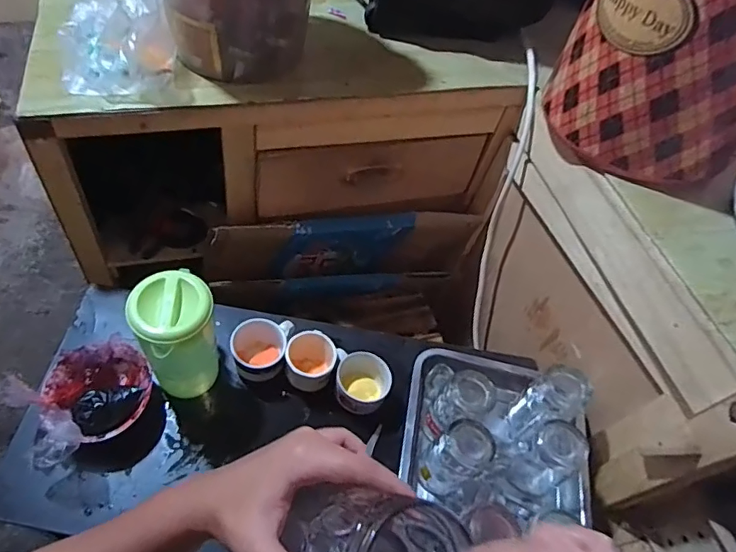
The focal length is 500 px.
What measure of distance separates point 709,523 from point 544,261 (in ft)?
1.51

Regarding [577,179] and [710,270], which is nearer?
[710,270]

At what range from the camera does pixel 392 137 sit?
88.7 centimetres

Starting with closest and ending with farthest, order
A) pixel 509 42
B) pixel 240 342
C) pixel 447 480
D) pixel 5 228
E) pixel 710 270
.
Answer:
pixel 710 270, pixel 447 480, pixel 240 342, pixel 509 42, pixel 5 228

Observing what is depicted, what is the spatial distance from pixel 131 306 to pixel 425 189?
598mm

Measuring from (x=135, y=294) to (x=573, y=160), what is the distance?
2.145ft

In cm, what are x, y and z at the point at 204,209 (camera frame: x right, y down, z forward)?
(-35.7, -14.2, 105.1)

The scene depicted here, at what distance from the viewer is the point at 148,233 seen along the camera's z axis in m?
0.92

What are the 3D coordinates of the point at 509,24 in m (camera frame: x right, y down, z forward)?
(0.244, -0.450, 0.968)

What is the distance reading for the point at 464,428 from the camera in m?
0.69

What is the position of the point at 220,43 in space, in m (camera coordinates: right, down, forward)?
(-0.218, -0.336, 0.717)

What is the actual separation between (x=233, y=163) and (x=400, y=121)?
28.8 cm

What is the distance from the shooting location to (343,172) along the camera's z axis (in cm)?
89.9

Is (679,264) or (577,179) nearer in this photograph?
(679,264)

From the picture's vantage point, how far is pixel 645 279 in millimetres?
692

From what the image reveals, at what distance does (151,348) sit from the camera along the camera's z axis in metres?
0.60

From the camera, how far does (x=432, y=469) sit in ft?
2.48

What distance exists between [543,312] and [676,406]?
0.26 m

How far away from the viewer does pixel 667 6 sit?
2.006 feet

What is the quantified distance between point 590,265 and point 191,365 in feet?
1.97

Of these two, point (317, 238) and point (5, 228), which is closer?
point (317, 238)

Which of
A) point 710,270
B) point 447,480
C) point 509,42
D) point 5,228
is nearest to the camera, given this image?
point 710,270

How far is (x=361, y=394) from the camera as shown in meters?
0.80
